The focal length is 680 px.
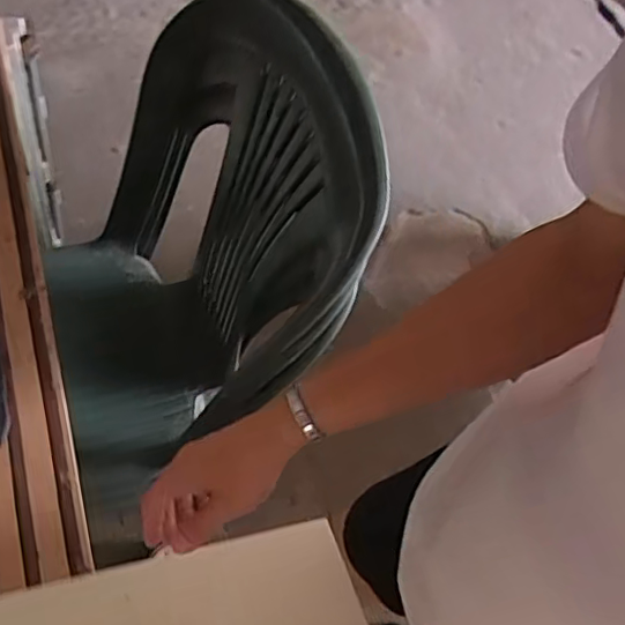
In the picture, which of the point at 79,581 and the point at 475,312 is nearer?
the point at 475,312

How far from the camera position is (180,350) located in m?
1.030

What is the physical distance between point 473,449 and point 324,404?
0.411 ft

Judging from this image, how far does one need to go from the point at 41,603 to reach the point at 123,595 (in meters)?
0.074

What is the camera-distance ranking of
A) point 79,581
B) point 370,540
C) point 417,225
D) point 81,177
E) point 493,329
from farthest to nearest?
point 417,225
point 81,177
point 370,540
point 79,581
point 493,329

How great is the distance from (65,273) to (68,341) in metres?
0.116

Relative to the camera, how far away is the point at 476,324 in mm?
503

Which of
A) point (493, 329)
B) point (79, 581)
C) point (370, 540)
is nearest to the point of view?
point (493, 329)

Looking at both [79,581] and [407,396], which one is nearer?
[407,396]

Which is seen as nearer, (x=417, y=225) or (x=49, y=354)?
(x=49, y=354)

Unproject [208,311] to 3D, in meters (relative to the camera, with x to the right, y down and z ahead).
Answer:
(-0.163, -0.001, 1.044)

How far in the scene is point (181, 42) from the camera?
85.1 centimetres

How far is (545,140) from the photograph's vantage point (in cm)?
210.7

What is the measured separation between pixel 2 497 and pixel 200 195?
124.6 centimetres

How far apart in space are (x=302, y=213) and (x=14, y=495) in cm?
41.5

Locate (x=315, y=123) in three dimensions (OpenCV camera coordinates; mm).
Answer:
(-4, -190, 741)

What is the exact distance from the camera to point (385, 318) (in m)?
1.683

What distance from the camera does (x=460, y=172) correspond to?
6.712 ft

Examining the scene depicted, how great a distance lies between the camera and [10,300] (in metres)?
0.710

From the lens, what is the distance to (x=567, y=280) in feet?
1.608

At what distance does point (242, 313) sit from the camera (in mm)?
944

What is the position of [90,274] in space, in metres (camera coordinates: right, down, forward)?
(-0.353, -0.062, 1.050)

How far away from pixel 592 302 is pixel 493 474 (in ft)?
0.415
